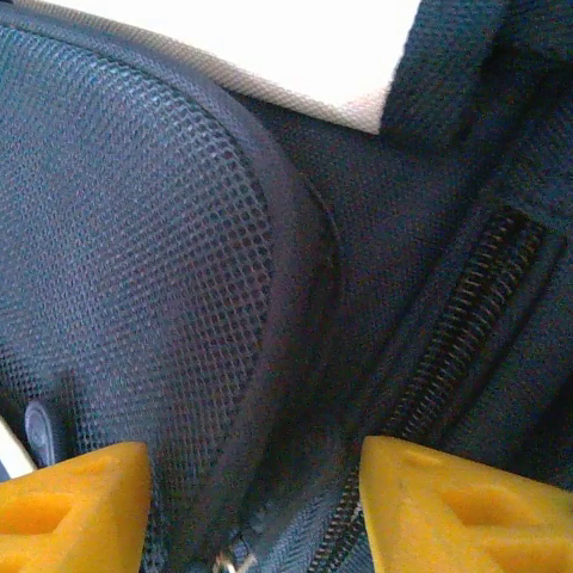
* **tool-frame planar TCP move to the zipper at <476, 305> (cm; use signs: + is left and up):** (-3.9, +3.3)
* **TCP approach distance the zipper at <476, 305> (cm):** 0.5
